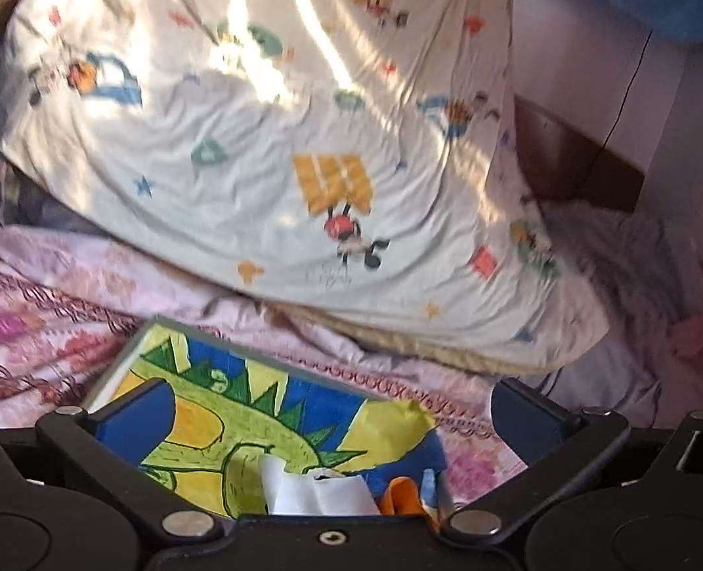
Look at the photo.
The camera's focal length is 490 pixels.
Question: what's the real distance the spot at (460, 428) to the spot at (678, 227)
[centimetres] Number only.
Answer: 103.5

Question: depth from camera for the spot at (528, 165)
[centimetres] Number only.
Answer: 136.7

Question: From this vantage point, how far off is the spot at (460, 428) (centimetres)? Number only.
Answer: 64.2

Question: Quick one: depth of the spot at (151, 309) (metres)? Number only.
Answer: 0.590

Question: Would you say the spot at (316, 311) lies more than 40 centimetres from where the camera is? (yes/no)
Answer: yes

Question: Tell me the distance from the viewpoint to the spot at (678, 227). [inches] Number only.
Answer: 46.9

